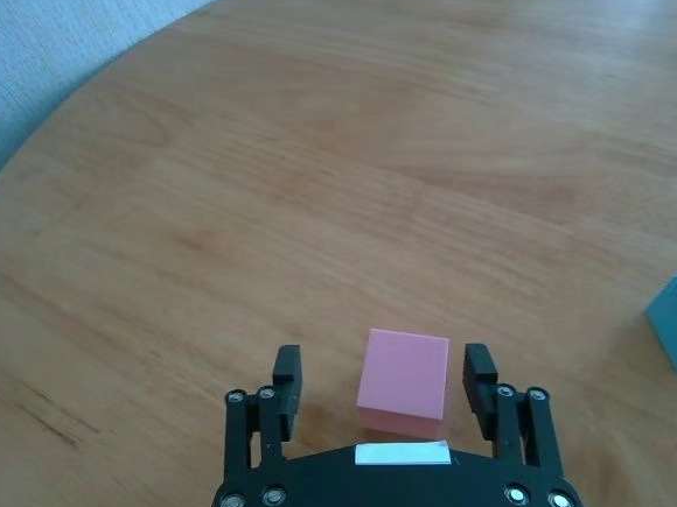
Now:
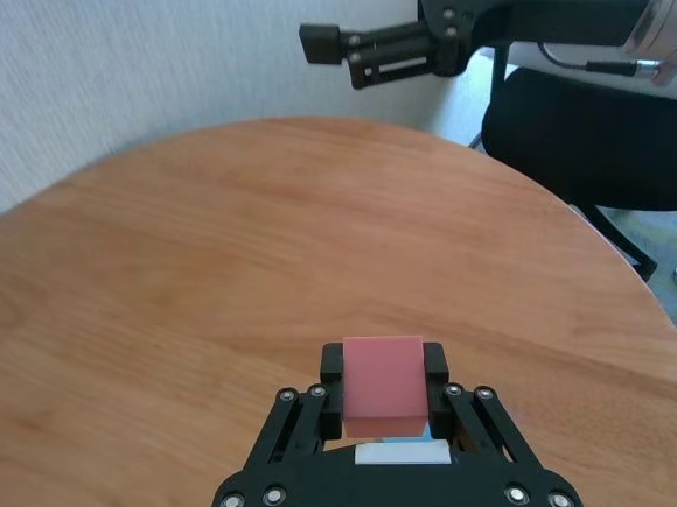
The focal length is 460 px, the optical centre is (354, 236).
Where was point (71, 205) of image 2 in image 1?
[212, 32]
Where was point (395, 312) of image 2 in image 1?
[636, 151]
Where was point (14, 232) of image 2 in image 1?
[153, 57]
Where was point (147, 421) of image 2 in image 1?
[324, 250]
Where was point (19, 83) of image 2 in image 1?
out of view
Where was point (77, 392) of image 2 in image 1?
[238, 214]
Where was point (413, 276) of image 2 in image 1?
[656, 111]
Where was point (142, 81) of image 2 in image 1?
out of view
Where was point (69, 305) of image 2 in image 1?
[219, 128]
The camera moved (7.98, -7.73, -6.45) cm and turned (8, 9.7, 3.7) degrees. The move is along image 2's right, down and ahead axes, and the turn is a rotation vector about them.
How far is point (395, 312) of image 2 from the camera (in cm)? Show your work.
Match in image 1: (636, 151)
Lens distortion: small
With the camera's turn undone = (636, 151) rotated by (-8, -9.7, -3.7) degrees = (531, 207)
Shift in x = 531 − 395 = 136 px
Pixels from centre = 531 − 354 = 177 px
Depth = (focal length × move right − pixels from centre × move ahead) ÷ shift = (460 × 7.98 − 177 × (-6.45)) ÷ 136 = (3670.8 − (-1141.65)) ÷ 136 = 4812.45 ÷ 136 = 35.4 cm
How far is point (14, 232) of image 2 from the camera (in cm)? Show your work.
Match in image 1: (153, 57)
Lens distortion: small
With the camera's turn undone = (153, 57) rotated by (-8, -9.7, -3.7) degrees = (53, 131)
Shift in y = 131 − 232 = -101 px
Pixels from centre = 131 − 236 = -105 px
Depth = (focal length × move down − pixels from centre × move ahead) ÷ shift = (460 × (-7.73) − (-105) × (-6.45)) ÷ (-101) = (-3555.8 − 677.25) ÷ (-101) = -4233.05 ÷ (-101) = 41.9 cm
